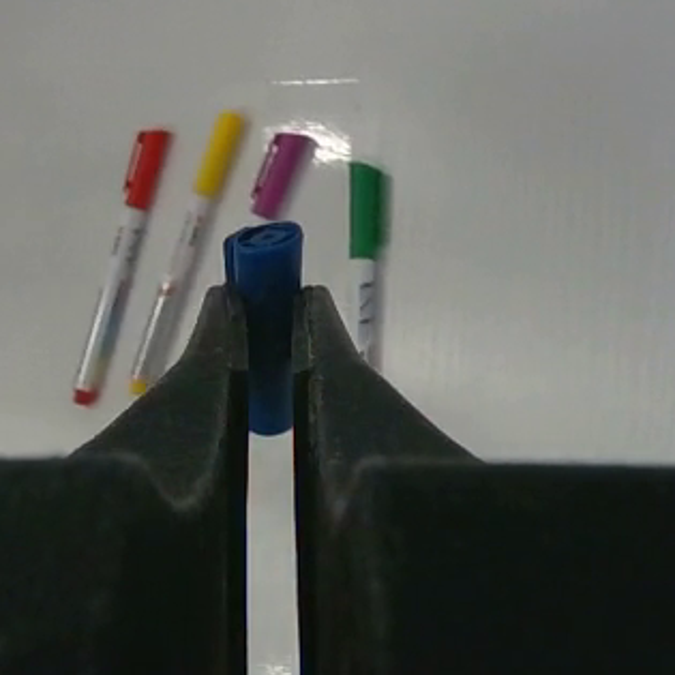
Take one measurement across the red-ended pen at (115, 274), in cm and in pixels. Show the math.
True size ~ 14.1 cm
Edges: (81, 404), (155, 129)
Size in the image = sqrt((155 - 81)**2 + (404 - 129)**2) = 285 px
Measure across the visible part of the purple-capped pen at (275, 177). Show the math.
True size ~ 4.0 cm
Edges: (257, 214), (297, 134)
Size in the image = sqrt((297 - 257)**2 + (214 - 134)**2) = 89 px
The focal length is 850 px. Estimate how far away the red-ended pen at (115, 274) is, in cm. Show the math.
Depth = focal length * true size / size in the image = 850 * 14.1 / 285 = 42.1 cm
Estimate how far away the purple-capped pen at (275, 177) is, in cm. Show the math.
Depth = focal length * true size / size in the image = 850 * 4.0 / 89 = 38.2 cm
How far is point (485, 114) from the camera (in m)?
0.342
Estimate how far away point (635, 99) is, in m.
0.313
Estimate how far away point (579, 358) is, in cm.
30.6
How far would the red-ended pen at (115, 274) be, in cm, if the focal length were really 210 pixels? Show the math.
Depth = focal length * true size / size in the image = 210 * 14.1 / 285 = 10.4 cm
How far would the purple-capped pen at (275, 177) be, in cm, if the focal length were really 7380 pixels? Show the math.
Depth = focal length * true size / size in the image = 7380 * 4.0 / 89 = 331.7 cm
